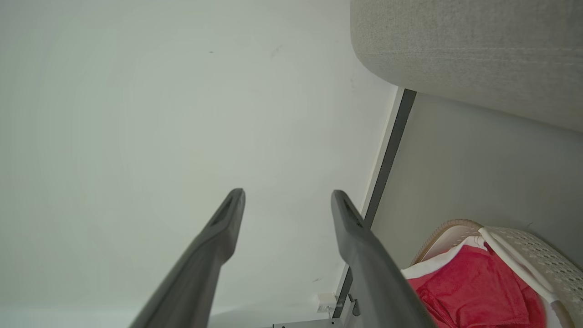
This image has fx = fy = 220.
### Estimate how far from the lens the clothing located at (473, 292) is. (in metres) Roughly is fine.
The clothing located at (473, 292) sits about 0.36 m away.

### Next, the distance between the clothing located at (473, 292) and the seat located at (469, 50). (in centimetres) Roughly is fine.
Around 38 cm.

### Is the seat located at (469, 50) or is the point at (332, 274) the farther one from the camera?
The point at (332, 274) is more distant.

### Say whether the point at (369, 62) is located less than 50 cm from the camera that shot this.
Yes.

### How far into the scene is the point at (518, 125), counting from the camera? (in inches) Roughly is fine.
I'd say 16 in.

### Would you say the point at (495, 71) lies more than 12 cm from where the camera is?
Yes.

